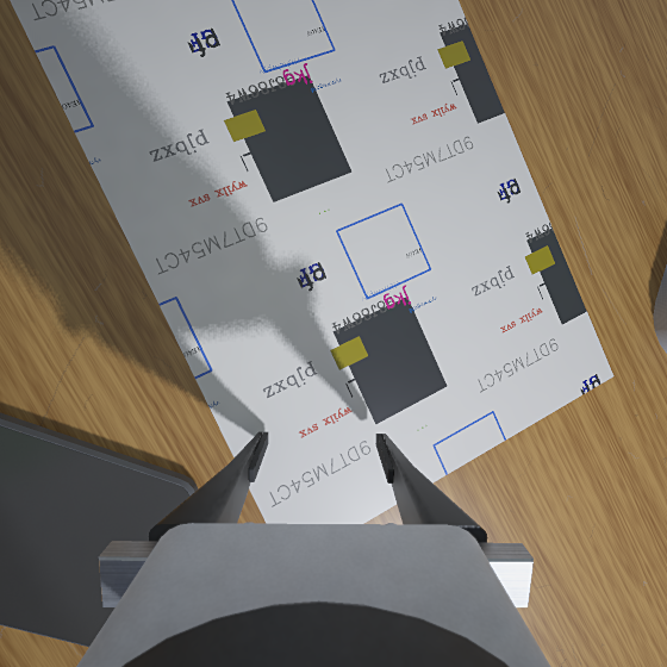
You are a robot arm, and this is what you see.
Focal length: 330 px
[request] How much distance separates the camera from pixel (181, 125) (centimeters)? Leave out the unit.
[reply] 15.6
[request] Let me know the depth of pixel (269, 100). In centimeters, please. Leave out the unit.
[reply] 16.4
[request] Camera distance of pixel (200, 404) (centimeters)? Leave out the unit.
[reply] 15.5
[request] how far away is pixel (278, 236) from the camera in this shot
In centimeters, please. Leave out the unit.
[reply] 16.3
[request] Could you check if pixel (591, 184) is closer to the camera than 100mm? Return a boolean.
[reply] False
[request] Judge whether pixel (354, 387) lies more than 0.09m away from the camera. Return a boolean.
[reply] True
